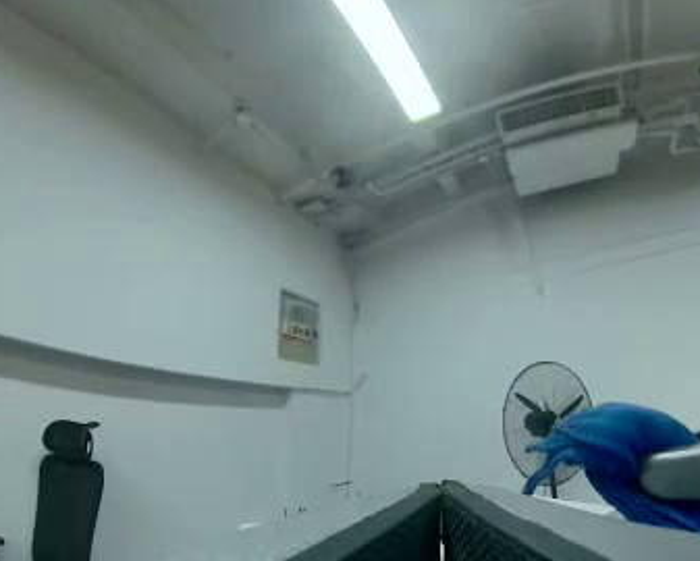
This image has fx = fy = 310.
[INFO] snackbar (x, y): not visible
